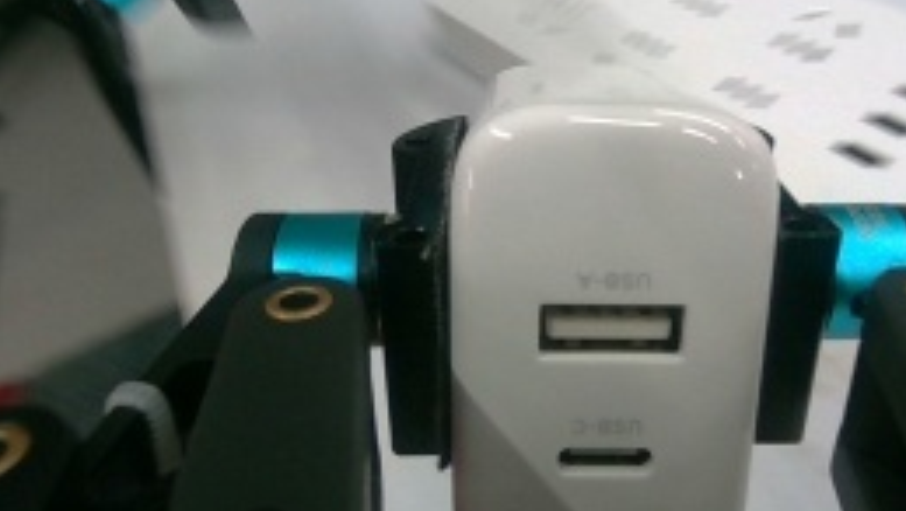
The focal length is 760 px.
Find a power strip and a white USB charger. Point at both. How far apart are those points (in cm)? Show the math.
Power strip: pixel (771, 47), depth ≈ 23.8 cm
White USB charger: pixel (613, 341), depth ≈ 8.4 cm
Offset in the image plane ≈ 9.7 cm
Depth offset = 23.8 − 8.4 = 15.4 cm
Straight-line distance = √(offset in the image plane² + depth offset²) = √(9.7² + 15.4²) = 18.2 cm
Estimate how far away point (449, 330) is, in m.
0.09
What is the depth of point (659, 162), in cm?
7.7
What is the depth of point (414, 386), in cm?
9.0
